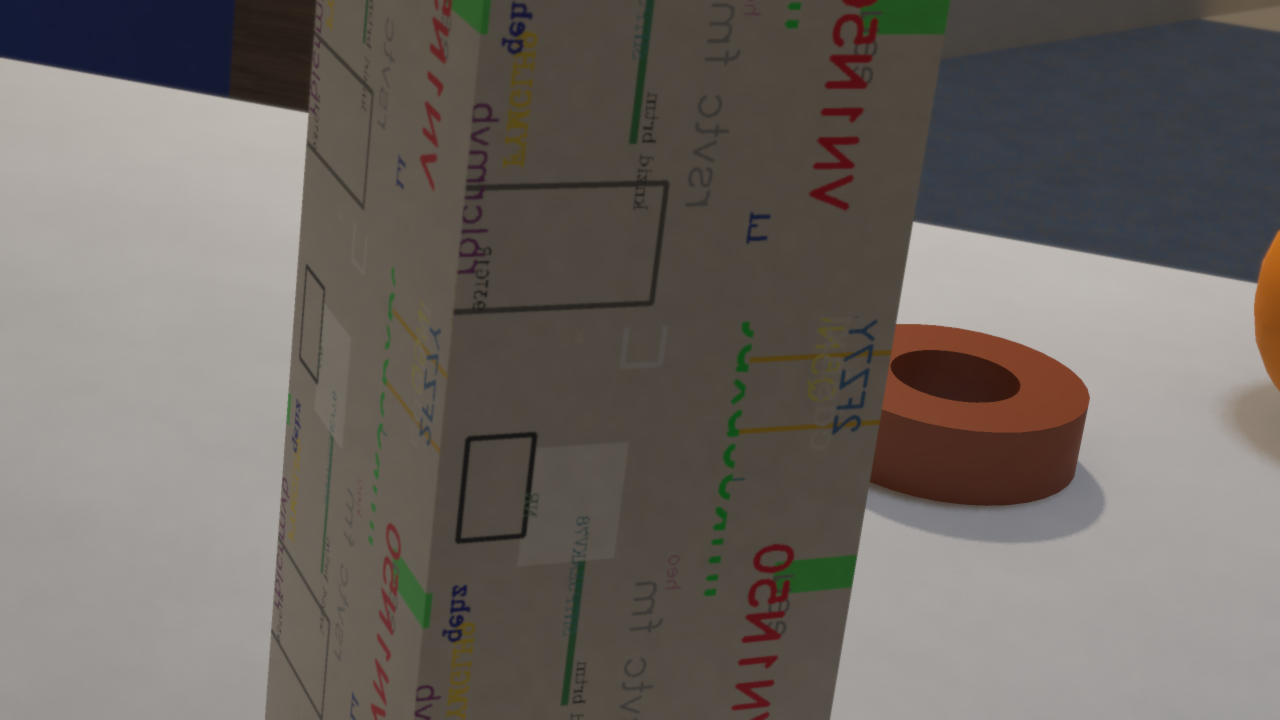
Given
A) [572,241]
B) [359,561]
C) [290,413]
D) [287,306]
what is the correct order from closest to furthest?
[572,241] → [359,561] → [290,413] → [287,306]

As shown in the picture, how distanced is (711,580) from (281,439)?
224mm

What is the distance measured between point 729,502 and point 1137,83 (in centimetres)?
422.3

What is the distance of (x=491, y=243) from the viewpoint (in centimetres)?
36.4

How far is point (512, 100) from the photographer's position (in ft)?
1.169

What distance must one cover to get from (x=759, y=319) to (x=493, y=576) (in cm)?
5.5

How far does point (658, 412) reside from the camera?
0.386 meters

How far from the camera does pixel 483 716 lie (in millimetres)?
396

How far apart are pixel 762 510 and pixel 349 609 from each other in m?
0.069

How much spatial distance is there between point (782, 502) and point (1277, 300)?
0.296 meters

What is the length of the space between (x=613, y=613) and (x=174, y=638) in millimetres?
147

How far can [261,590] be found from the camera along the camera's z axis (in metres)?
0.537

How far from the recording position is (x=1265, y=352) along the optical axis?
0.670 metres

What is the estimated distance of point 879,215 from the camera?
38.7 cm

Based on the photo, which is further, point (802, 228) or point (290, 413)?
point (290, 413)

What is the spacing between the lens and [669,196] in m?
0.372

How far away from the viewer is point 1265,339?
668 mm

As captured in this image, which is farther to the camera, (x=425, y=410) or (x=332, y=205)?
(x=332, y=205)

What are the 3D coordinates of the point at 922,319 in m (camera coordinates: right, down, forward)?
(0.078, -0.011, 0.726)

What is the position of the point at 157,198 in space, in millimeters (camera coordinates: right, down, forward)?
(-137, -46, 743)

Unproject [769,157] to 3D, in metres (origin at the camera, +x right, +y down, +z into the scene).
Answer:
(0.019, -0.029, 0.376)

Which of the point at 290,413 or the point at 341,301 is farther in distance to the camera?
the point at 290,413

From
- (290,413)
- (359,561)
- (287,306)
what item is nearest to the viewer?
(359,561)
